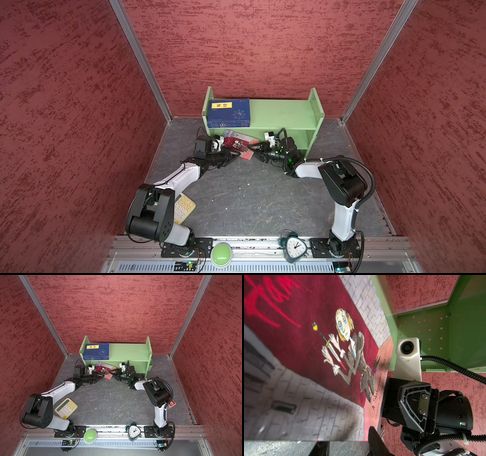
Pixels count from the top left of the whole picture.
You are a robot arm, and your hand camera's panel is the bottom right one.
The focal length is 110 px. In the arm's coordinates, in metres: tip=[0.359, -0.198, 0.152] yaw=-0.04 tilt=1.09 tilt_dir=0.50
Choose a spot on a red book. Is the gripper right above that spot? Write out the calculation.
Red book: pixel (296, 341)
Spot straight below the gripper: (348, 434)
Offset right in the image: about -0.048 m
Offset up in the image: about 0.064 m
Image right, in the arm's axes = (cos(yaw), sin(yaw)) = (cos(-0.04), sin(-0.04)) = (0.999, -0.040)
Image up, in the arm's axes = (-sin(yaw), cos(yaw)) = (0.040, 0.999)
Move = offset right * image right + offset up * image up = -0.048 * (0.999, -0.040) + 0.064 * (0.040, 0.999) = (-0.045, 0.066) m
Goal = tip + move = (0.359, -0.198) + (-0.045, 0.066) = (0.314, -0.132) m
Length of the move = sqrt((-0.045)^2 + 0.066^2) = 0.080 m
Lined up (within 0.02 m)? 0.080 >= 0.02, so no
